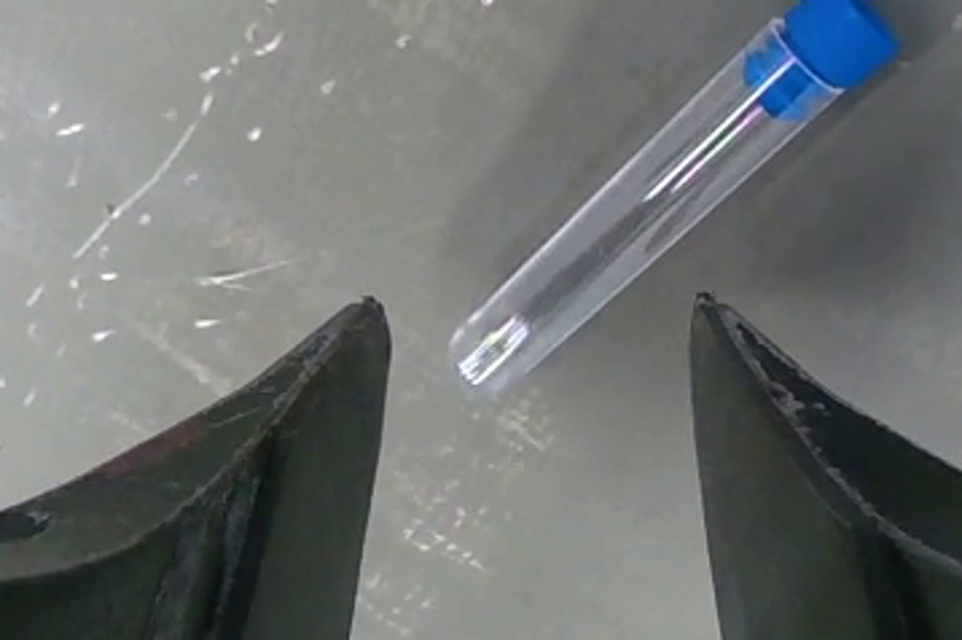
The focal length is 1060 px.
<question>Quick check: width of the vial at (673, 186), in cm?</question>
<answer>about 1.4cm</answer>
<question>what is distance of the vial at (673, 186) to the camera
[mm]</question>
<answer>about 154mm</answer>
